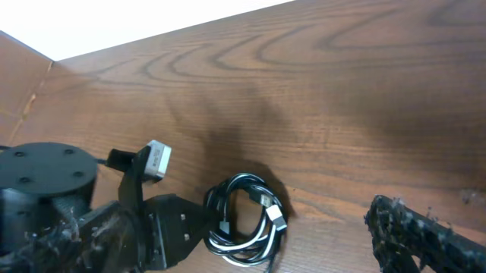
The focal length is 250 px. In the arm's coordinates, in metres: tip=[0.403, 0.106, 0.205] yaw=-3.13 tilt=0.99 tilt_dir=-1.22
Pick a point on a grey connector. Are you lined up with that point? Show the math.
Grey connector: at (157, 162)
Going straight down, the gripper lands at: (331, 249)
Error right in the picture ≈ -0.150 m
Error up in the picture ≈ 0.084 m
Picture right, in the arm's axes = (cos(yaw), sin(yaw)) = (cos(-3.13), sin(-3.13)) = (-1.000, -0.012)
Picture up, in the arm's axes = (-sin(yaw), cos(yaw)) = (0.012, -1.000)
Move = error right * picture right + error up * picture up = -0.150 * (-1.000, -0.012) + 0.084 * (0.012, -1.000) = (0.151, -0.082) m
New position = tip + move = (0.403, 0.106) + (0.151, -0.082) = (0.554, 0.024) m
Distance to move = sqrt(0.151^2 + (-0.082)^2) = 0.172 m
Lined up (within 0.02 m)? 0.172 >= 0.02, so no
